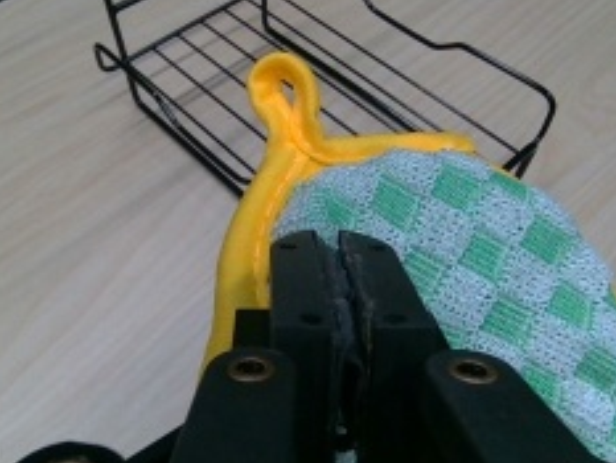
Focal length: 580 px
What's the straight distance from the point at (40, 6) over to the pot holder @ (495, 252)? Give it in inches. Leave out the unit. 15.2
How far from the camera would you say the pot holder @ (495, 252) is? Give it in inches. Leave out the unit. 5.3
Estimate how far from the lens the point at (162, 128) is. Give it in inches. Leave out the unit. 13.2
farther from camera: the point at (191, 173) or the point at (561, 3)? point at (561, 3)
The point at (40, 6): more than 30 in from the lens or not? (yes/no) No.
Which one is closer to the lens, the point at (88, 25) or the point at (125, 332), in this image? point at (125, 332)
